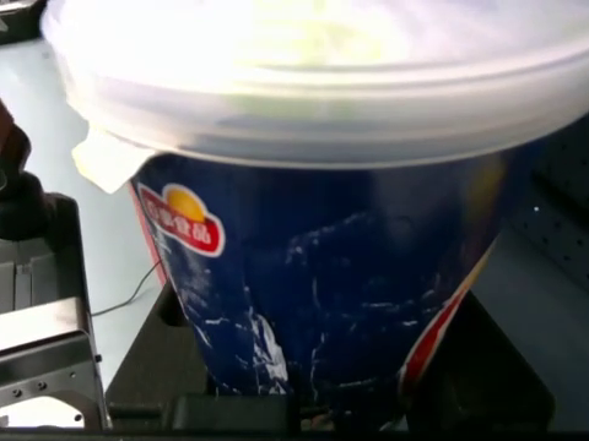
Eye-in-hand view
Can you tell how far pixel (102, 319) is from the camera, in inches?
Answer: approximately 50.1in
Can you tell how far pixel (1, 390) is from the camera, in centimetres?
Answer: approximately 43.8cm
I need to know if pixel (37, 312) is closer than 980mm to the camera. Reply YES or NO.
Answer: YES
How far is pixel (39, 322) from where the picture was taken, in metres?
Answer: approximately 0.464m
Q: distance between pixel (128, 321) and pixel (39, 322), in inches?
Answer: approximately 33.7in
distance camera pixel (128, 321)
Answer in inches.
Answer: approximately 49.8in
